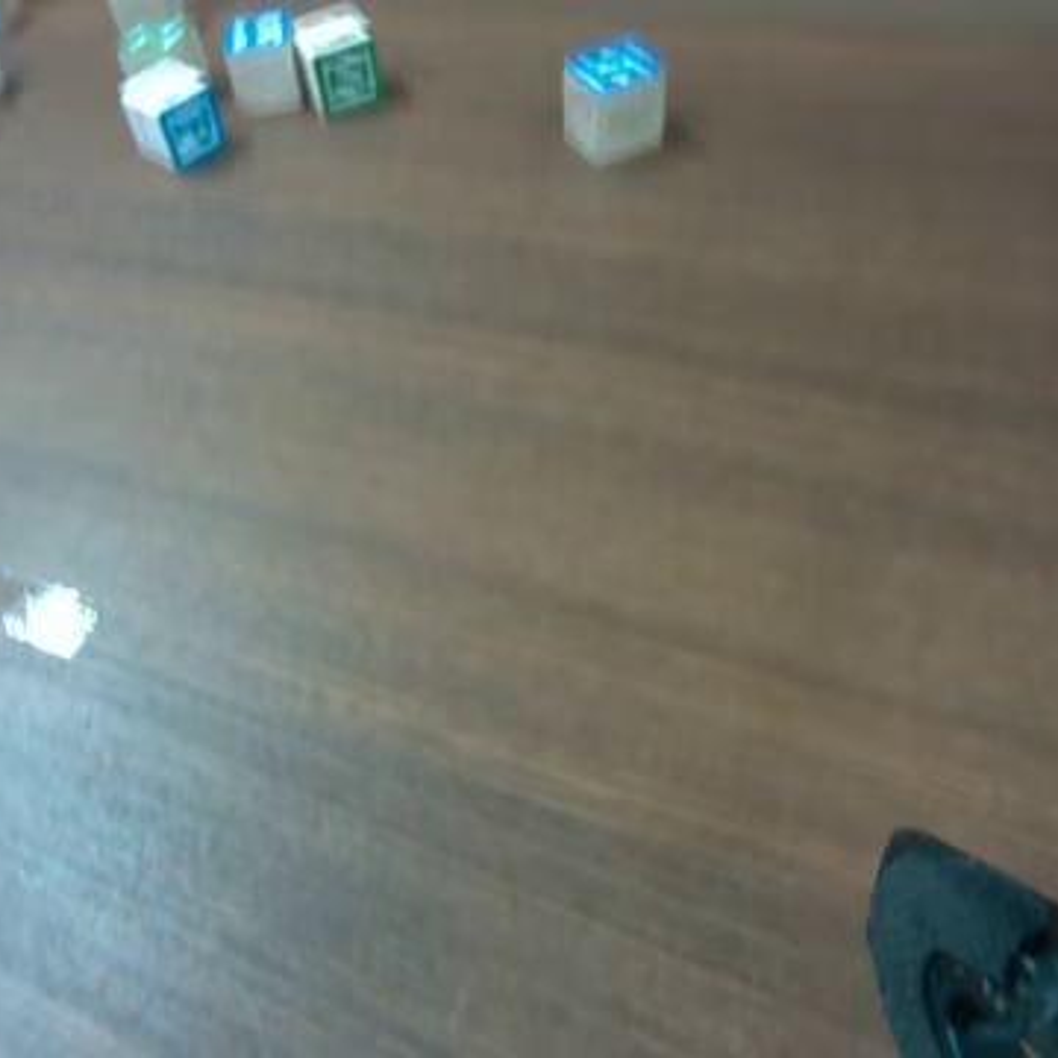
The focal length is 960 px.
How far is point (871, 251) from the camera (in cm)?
32.2
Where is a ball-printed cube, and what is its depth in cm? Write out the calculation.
Position in the image: (615, 72)
Endpoints: (565, 99), (662, 99)
Span in the image = 662 - 565 = 97 px
Actual span ≈ 3.7 cm
Distance = focal length × actual span / span in the image = 960 × 3.7 / 97 = 36.6 cm
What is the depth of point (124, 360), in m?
0.340
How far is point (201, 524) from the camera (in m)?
0.286
